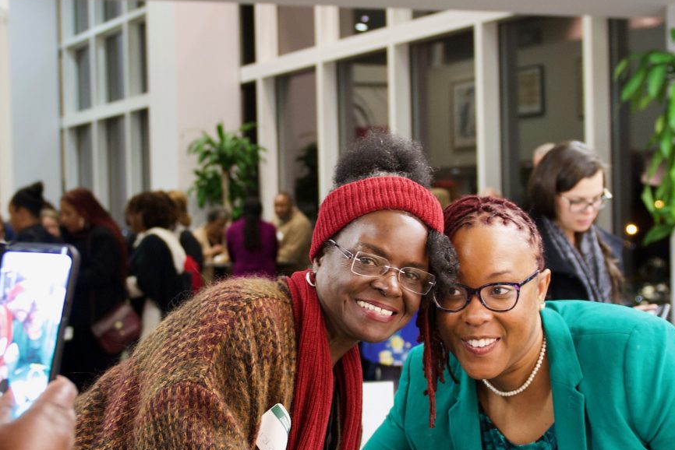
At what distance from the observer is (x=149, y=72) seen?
1289cm

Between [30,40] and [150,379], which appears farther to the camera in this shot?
[30,40]

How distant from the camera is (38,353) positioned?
6.65 feet

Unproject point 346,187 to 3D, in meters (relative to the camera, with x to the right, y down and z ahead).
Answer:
(0.01, -0.06, 1.65)

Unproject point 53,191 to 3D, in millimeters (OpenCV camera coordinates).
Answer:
(-4437, -530, 16052)

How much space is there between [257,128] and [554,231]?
869 centimetres

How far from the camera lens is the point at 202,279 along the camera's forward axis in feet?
23.6

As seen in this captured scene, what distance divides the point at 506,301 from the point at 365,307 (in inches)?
9.9

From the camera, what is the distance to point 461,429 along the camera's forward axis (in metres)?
1.84

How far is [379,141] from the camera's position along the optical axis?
190cm

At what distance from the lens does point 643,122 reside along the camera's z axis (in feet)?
26.0

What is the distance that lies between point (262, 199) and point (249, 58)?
1737 millimetres

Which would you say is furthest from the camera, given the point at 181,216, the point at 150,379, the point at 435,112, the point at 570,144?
the point at 435,112

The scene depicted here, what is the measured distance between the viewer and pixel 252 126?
11861 mm

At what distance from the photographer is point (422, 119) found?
9992mm

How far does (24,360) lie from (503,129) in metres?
7.43

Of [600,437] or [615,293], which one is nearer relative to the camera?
[600,437]

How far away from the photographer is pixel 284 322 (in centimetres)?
155

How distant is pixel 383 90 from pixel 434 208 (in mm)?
8935

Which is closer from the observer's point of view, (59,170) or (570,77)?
(570,77)

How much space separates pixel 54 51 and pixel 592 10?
10708mm

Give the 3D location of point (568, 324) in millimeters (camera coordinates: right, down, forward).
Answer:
(391, 171, 1799)

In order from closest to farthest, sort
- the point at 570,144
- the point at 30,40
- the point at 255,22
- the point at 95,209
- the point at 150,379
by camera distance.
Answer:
the point at 150,379
the point at 570,144
the point at 95,209
the point at 255,22
the point at 30,40
